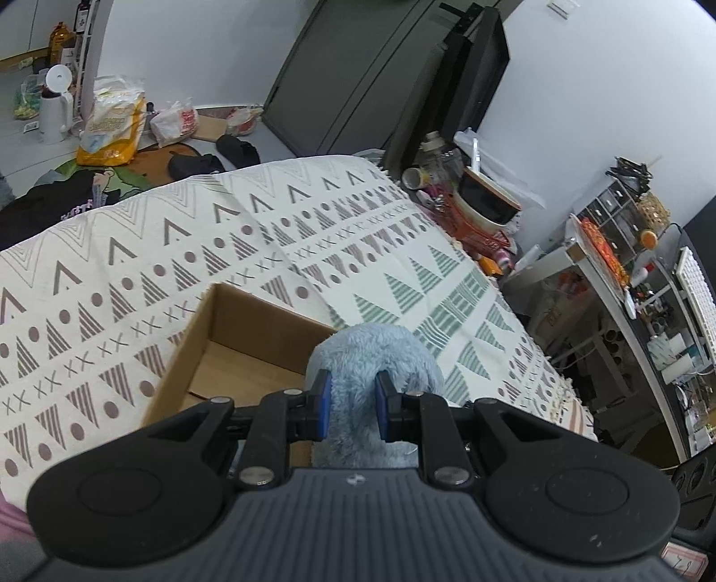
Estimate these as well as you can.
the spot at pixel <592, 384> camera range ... 99.3 centimetres
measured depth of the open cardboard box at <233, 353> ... 34.6 centimetres
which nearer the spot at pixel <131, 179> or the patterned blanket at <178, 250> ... the patterned blanket at <178, 250>
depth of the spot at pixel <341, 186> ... 61.8 centimetres
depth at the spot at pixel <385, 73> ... 107.7 centimetres
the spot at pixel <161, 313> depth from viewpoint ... 32.7 centimetres
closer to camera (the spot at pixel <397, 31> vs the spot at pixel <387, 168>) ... the spot at pixel <387, 168>
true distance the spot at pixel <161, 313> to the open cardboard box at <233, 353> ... 9.5 centimetres
